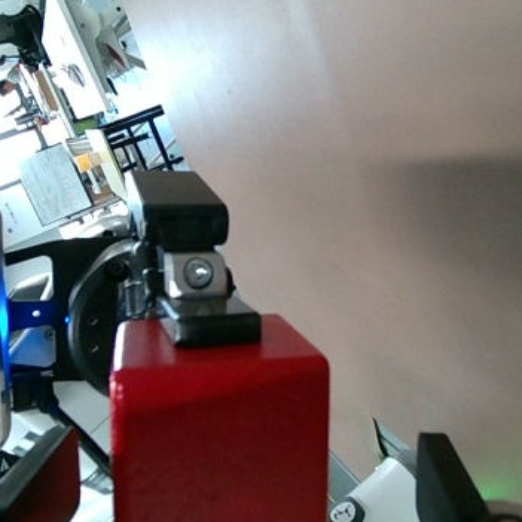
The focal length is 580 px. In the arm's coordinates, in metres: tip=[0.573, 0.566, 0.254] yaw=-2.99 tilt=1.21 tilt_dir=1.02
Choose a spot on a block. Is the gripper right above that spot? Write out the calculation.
Block: pixel (214, 457)
Spot straight below the gripper: (254, 445)
Gap right in the image ~ -0.003 m
Gap up in the image ~ -0.002 m
Image right, in the arm's axes = (cos(yaw), sin(yaw)) = (cos(-2.99), sin(-2.99)) = (-0.989, -0.151)
Image up, in the arm's axes = (-sin(yaw), cos(yaw)) = (0.151, -0.989)
Move = gap right * image right + gap up * image up = -0.003 * (-0.989, -0.151) + (-0.002) * (0.151, -0.989) = (0.003, 0.002) m
Target = tip + move = (0.573, 0.566) + (0.003, 0.002) = (0.576, 0.568) m
Distance to move = sqrt(0.003**2 + 0.002**2) = 0.004 m
Lined up (within 0.02 m)? 0.004 < 0.02, so yes
